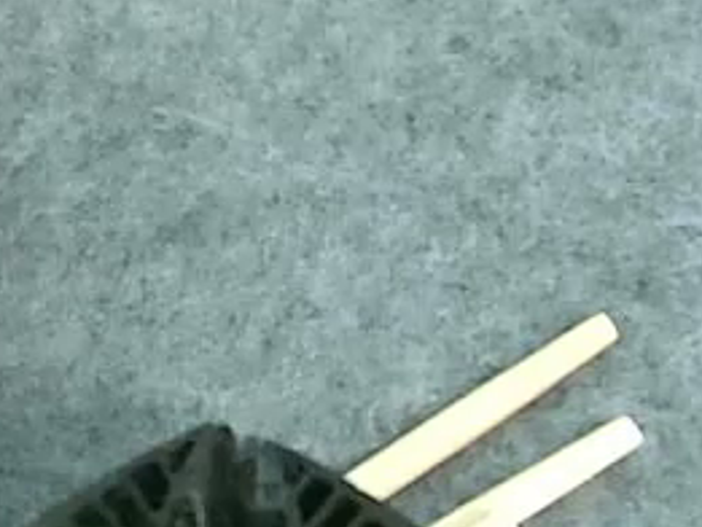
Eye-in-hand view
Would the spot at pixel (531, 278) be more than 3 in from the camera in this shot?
Yes.
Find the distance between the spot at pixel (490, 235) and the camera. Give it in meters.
0.181
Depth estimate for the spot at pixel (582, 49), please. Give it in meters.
0.192
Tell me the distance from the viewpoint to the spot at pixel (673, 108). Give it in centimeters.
18.7
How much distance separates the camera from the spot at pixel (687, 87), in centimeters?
18.8
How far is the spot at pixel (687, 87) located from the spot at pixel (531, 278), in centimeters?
4.0
